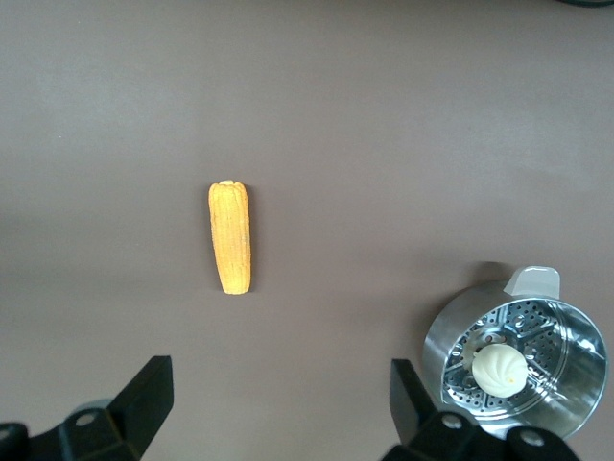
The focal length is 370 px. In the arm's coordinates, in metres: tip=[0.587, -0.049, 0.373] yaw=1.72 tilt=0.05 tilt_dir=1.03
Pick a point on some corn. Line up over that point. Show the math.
Corn: at (228, 194)
Going straight down, the gripper lands at: (288, 234)
Error right in the picture: about -0.075 m
Error up in the picture: about 0.061 m
Picture right, in the arm's axes = (cos(yaw), sin(yaw)) = (cos(1.72), sin(1.72)) = (-0.149, 0.989)
Picture up, in the arm's axes = (-sin(yaw), cos(yaw)) = (-0.989, -0.149)
Move = error right * picture right + error up * picture up = -0.075 * (-0.149, 0.989) + 0.061 * (-0.989, -0.149) = (-0.049, -0.083) m
New position = tip + move = (0.587, -0.049) + (-0.049, -0.083) = (0.538, -0.132) m
Length of the move = sqrt((-0.049)^2 + (-0.083)^2) = 0.096 m
Lined up before the move (within 0.02 m)? 0.096 >= 0.02, so no
